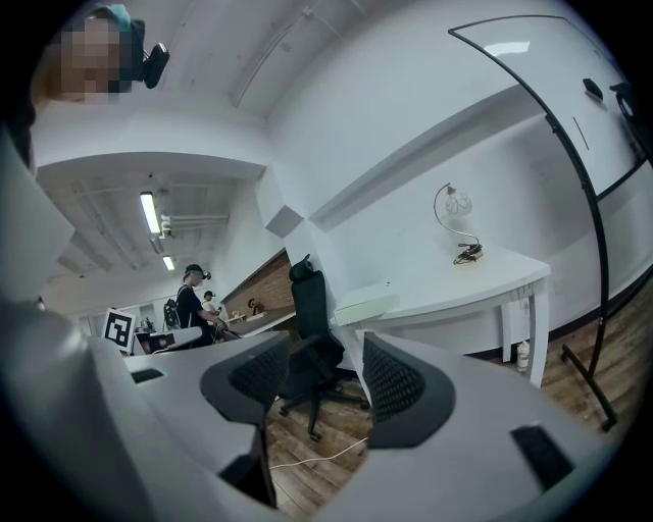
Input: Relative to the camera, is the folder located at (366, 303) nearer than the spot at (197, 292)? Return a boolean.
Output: true
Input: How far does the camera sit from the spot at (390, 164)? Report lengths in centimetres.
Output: 88.6
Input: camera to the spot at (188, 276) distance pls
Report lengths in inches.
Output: 61.2
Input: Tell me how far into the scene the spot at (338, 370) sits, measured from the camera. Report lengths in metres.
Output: 1.218
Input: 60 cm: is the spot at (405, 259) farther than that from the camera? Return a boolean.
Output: true
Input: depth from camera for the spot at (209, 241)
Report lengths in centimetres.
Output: 391.8
